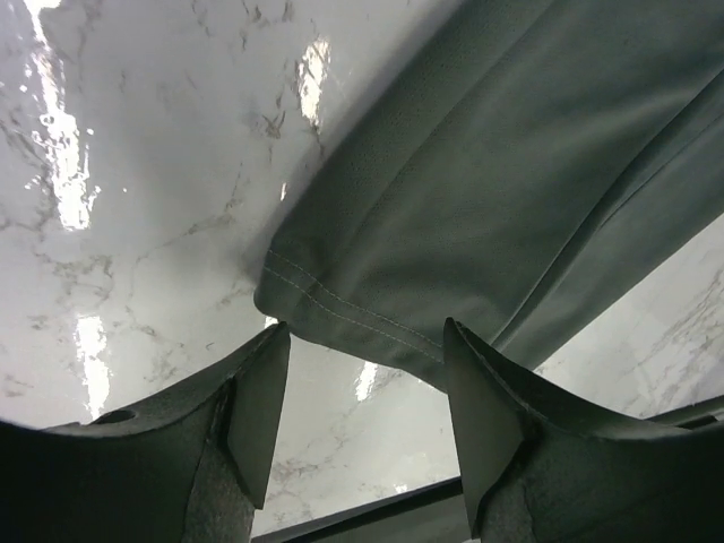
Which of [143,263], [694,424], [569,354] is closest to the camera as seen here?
[143,263]

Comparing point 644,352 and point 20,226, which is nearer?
point 20,226

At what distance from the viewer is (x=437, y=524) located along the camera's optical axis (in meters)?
0.414

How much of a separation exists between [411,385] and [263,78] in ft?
0.615

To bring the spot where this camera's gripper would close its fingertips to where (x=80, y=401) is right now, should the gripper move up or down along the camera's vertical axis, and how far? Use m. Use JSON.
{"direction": "down", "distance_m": 0.031}

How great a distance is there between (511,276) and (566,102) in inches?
2.84

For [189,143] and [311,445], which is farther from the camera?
[311,445]

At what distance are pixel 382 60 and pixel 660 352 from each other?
38.0 cm

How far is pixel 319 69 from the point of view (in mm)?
133

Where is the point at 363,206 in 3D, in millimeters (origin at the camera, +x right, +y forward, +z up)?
(-1, 138, 21)

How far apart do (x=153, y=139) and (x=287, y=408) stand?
14.9 cm

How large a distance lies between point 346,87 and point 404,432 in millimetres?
226

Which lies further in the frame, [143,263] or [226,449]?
[143,263]

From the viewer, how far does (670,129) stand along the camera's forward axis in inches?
7.92

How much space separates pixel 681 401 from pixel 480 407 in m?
0.544

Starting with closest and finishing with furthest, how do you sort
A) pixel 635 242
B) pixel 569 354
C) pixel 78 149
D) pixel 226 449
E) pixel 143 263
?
pixel 226 449 < pixel 78 149 < pixel 143 263 < pixel 635 242 < pixel 569 354

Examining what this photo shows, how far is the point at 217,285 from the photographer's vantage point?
165 millimetres

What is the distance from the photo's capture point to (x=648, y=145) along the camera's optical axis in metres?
0.203

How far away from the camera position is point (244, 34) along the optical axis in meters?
0.120

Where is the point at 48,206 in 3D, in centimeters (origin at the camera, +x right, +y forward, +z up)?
(-9.2, 12.6, 1.9)

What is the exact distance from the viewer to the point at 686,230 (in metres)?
0.260

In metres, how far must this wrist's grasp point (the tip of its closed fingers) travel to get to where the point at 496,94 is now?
0.093

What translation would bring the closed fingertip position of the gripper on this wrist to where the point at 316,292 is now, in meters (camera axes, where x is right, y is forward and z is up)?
(-0.016, 0.002, 0.012)

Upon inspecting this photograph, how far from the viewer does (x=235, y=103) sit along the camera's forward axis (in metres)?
0.129

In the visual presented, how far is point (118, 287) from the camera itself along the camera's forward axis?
15.0 cm

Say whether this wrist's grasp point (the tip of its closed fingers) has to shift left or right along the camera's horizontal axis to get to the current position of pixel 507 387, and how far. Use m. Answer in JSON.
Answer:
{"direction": "right", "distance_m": 0.030}

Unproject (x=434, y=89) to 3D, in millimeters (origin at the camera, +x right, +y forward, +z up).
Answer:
(22, 145, 60)
